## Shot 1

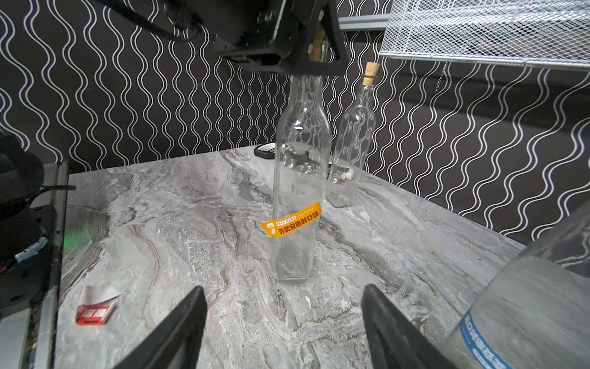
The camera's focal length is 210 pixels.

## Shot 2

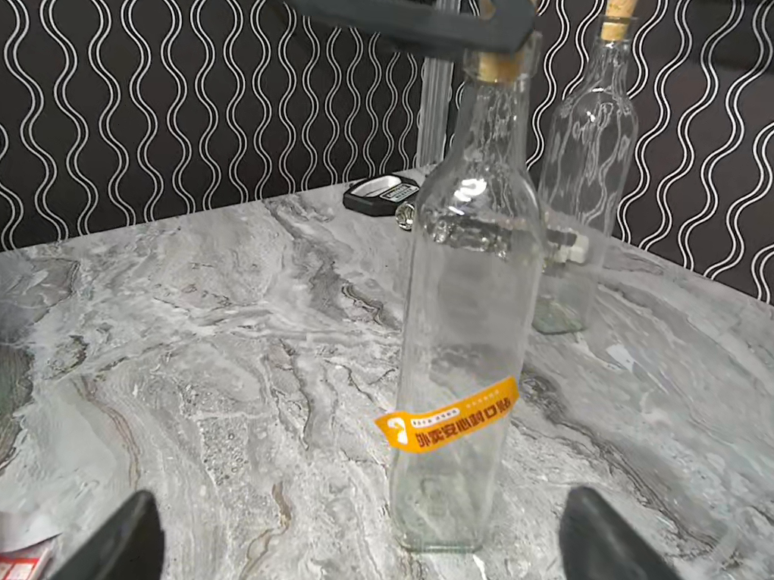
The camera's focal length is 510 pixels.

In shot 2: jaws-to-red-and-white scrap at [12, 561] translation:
Left 19 centimeters, down 18 centimeters and forward 10 centimeters
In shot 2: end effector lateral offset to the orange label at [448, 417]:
Right 3 centimeters
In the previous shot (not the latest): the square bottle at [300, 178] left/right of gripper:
Right
